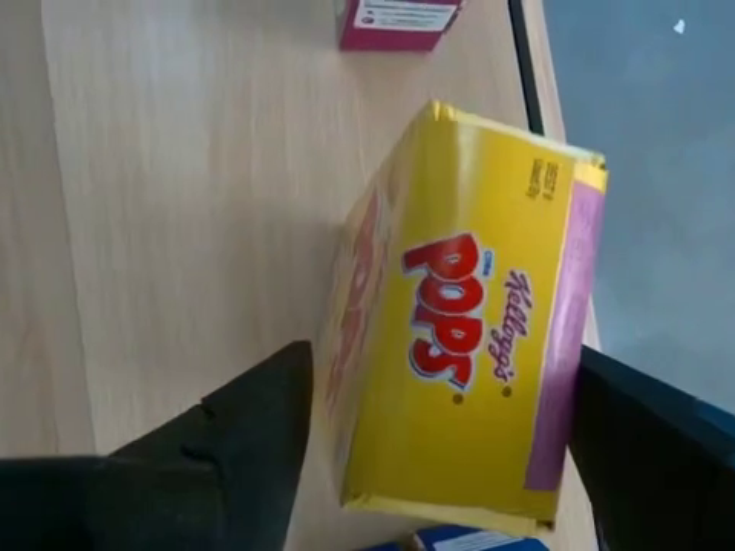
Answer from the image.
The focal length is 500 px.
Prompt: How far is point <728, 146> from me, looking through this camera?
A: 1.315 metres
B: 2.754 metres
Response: A

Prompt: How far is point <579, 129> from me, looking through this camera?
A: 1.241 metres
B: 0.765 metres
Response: A

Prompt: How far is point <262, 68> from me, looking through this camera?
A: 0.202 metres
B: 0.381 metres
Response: A

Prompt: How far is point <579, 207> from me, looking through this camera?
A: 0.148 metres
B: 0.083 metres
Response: B

